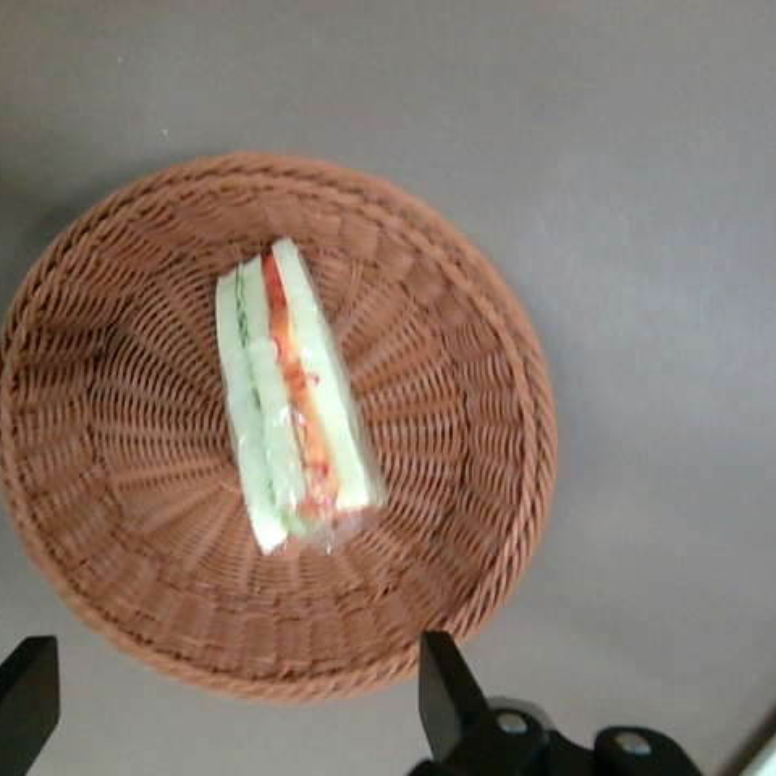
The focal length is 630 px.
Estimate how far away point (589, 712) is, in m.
0.40
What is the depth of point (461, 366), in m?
0.34
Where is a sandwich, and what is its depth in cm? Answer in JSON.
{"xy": [295, 393], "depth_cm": 26.2}
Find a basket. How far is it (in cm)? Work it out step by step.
Pixel: (68, 324)
Edge pixels: (60, 595), (485, 259)
Span in pixels = √((485 - 60)² + (595 - 259)²) = 542 px
Real span ≈ 28.8 cm
Depth = focal length × real span / span in pixels = 630 × 28.8 / 542 = 33.5 cm
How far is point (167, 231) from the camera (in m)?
0.31
